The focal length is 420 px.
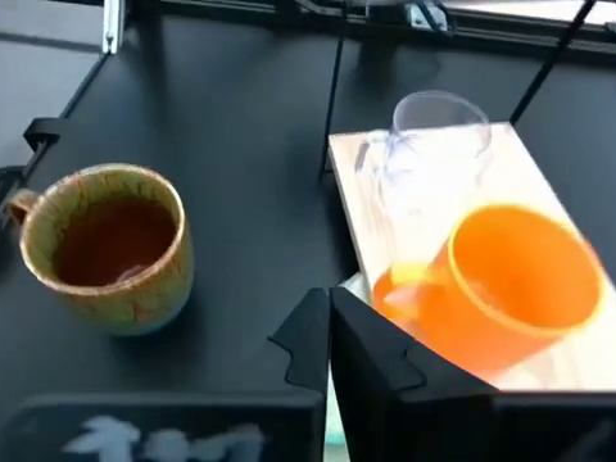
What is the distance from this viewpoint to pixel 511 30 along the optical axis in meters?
0.650

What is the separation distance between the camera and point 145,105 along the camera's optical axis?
19.69 inches

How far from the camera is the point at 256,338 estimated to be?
1.127 feet

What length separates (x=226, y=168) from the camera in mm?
452

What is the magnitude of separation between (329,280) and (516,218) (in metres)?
0.169

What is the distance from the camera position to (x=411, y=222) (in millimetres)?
369

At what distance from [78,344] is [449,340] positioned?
0.930ft

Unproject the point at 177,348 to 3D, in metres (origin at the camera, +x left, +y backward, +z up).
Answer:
(0.107, -0.333, -0.096)

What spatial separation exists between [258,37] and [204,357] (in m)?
0.468

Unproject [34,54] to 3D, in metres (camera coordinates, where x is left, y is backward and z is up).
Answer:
(1.401, -2.038, 0.902)

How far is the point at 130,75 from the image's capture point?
0.532 metres

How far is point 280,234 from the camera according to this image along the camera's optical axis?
0.408 meters

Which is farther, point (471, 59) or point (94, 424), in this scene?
point (471, 59)

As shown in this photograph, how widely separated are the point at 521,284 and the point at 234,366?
0.718ft

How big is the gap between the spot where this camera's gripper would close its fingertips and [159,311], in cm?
20.1

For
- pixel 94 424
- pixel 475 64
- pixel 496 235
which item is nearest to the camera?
pixel 94 424

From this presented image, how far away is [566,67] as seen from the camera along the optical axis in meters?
0.611

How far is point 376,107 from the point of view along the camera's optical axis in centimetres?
53.1

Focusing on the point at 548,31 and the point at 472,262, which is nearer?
the point at 472,262

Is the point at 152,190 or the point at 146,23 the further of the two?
the point at 146,23

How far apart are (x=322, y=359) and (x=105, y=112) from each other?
0.515 m

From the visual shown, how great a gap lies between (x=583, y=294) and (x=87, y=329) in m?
0.355

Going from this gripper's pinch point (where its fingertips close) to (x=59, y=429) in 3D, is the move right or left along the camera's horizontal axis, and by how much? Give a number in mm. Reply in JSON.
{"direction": "left", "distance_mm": 26}

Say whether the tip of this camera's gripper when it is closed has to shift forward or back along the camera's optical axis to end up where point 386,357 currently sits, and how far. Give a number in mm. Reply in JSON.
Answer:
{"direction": "back", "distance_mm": 41}

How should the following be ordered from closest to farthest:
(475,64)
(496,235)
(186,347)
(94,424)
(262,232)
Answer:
(94,424) < (496,235) < (186,347) < (262,232) < (475,64)

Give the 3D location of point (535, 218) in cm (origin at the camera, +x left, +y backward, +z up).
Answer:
(-14.0, -26.3, 0.7)

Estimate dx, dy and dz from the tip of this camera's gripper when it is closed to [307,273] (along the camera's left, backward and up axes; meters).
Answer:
(0.006, -0.275, -0.020)
